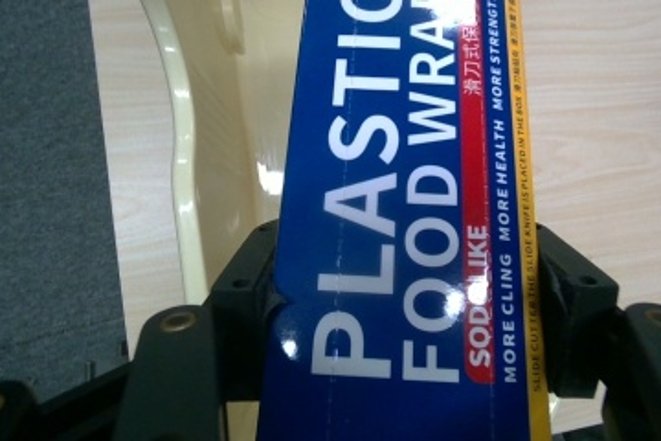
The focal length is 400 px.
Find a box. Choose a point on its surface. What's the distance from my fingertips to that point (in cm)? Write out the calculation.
Where the fingertips would meet: pixel (392, 247), depth ≈ 11.4 cm
Box: pixel (404, 361), depth ≈ 7.7 cm
Forward = object depth - fingertip depth = 7.7 - 11.4 = -3.7 cm
Right of the fingertips ≈ -0.1 cm
Down from the fingertips ≈ 2.0 cm
Straight-line distance = √(forward² + right² + down²) = √((-3.7)² + (-0.1)² + 2.0²) = 4.2 cm
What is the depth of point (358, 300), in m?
0.080
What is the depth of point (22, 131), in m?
0.960
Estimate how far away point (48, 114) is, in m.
0.968
